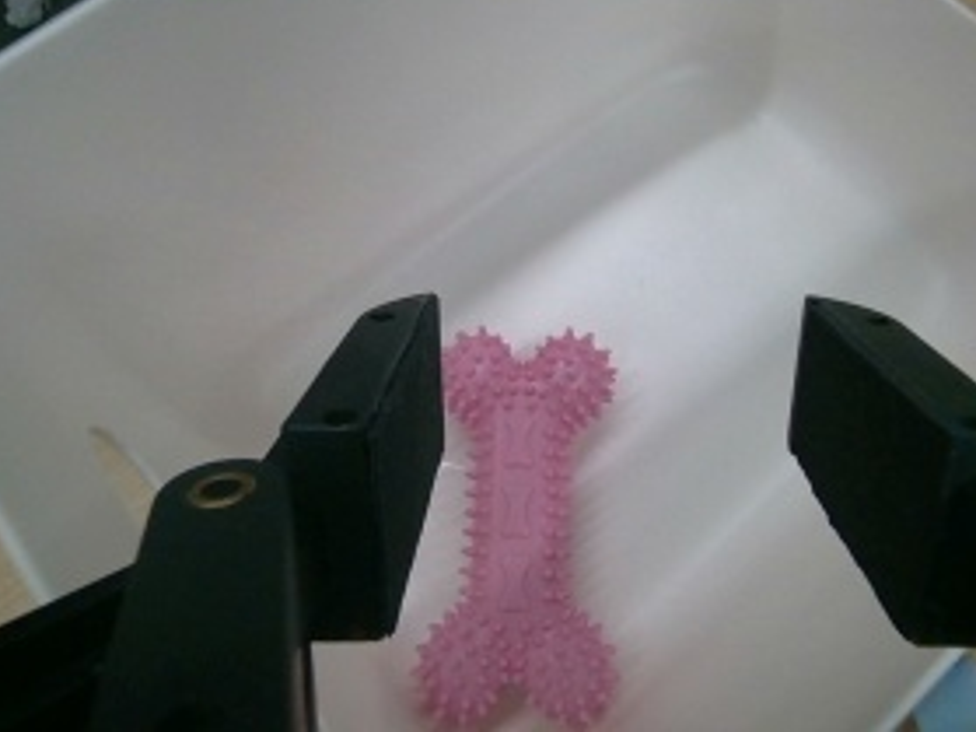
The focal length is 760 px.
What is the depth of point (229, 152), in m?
0.194
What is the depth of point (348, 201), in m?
0.243
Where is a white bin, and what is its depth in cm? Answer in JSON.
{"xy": [603, 110], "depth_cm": 29.6}
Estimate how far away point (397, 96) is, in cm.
22.4
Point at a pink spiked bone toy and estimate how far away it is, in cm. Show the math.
Location: (515, 635)
Opposite edges: (515, 358), (515, 684)
Span in the image = 684 - 358 = 326 px
Actual span: about 9.4 cm
Depth = focal length * actual span / span in the image = 760 * 9.4 / 326 = 21.9 cm
